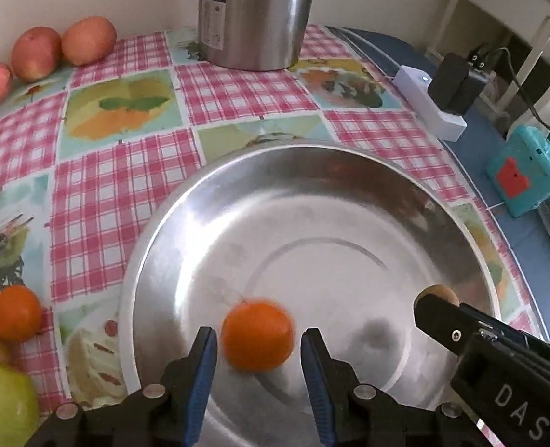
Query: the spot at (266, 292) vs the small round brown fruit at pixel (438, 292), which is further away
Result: the spot at (266, 292)
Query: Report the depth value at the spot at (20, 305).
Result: 11.6 cm
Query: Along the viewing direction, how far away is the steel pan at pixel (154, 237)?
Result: 14.6 cm
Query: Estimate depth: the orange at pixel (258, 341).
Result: 12.9 cm
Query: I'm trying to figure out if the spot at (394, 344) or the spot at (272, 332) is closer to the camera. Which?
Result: the spot at (272, 332)
